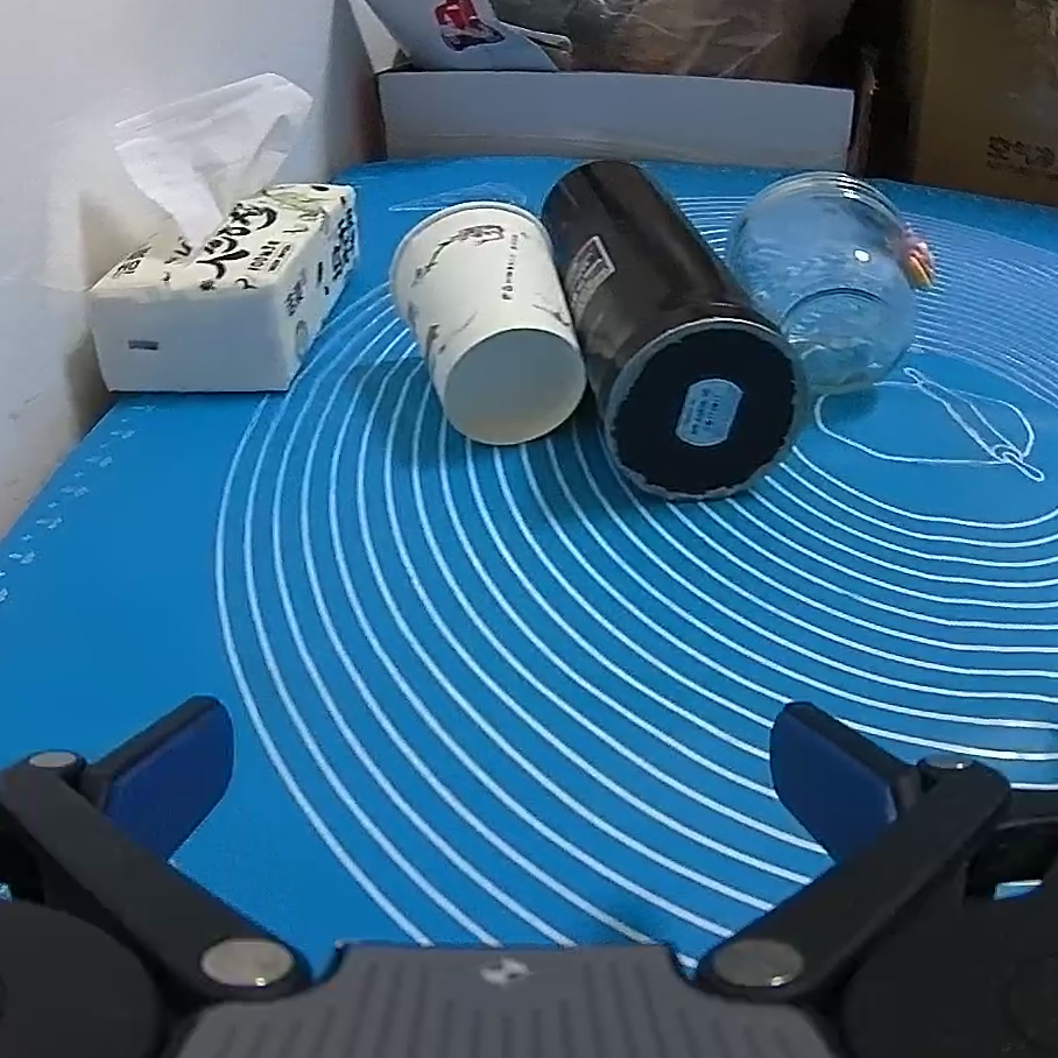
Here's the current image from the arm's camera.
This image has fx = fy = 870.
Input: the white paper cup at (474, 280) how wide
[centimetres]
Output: My estimate is 5.4 cm.
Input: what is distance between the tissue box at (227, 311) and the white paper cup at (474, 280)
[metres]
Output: That's roughly 0.104 m.
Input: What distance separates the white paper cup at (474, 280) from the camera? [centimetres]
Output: Roughly 30.0 cm.
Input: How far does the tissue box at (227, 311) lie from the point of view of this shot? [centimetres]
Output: Somewhere near 33.0 cm.
